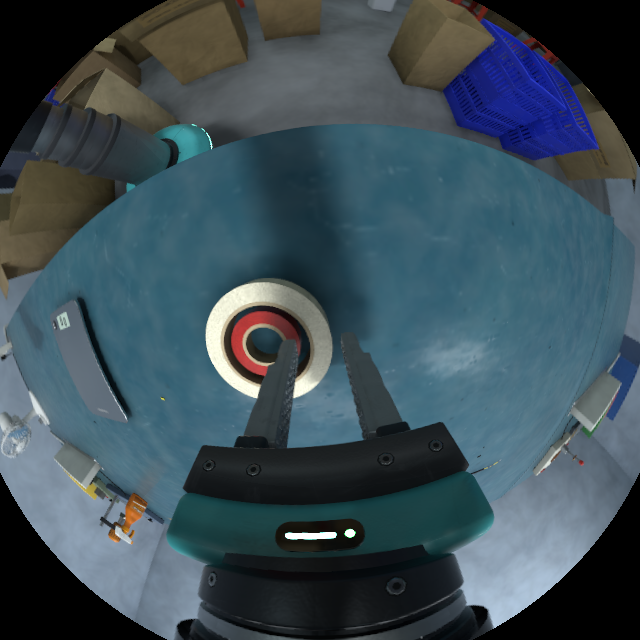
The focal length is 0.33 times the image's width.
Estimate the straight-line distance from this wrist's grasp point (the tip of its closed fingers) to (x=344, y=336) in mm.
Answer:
23

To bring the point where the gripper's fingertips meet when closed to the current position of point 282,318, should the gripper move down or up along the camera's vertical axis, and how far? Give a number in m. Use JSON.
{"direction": "up", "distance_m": 0.021}

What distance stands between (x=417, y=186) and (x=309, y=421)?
274 mm

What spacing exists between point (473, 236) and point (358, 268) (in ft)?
0.43

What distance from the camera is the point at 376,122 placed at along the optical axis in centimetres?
68.5

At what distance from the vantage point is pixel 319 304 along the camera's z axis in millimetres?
187

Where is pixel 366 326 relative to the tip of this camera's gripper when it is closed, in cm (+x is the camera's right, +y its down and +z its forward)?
(4.4, -1.4, 2.9)

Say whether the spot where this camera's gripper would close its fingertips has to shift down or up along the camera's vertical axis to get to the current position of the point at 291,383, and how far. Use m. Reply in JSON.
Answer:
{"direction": "down", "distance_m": 0.018}

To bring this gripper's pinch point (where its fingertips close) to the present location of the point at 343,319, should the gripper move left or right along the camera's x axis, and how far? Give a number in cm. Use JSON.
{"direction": "right", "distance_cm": 2.2}

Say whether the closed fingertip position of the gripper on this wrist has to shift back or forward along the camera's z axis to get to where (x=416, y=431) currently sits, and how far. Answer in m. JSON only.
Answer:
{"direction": "back", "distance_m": 0.113}

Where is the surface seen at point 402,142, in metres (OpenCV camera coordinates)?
(0.077, -0.165, 0.140)

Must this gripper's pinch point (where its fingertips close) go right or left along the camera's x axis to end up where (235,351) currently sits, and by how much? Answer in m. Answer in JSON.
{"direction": "left", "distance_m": 0.075}

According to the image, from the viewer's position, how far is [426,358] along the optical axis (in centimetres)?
21.0

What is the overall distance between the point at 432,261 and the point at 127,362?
0.39 metres

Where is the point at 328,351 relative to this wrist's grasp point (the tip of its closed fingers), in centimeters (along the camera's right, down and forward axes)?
(0.8, 0.6, 0.9)

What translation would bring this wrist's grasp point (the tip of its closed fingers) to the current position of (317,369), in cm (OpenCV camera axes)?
(-0.1, 2.3, 1.4)

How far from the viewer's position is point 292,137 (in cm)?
13.9

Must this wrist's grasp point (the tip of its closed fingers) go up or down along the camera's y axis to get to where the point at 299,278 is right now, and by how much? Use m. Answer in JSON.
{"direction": "up", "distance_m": 0.056}

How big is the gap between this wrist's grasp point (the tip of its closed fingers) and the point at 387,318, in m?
0.07

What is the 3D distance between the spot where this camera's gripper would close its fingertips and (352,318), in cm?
4.6
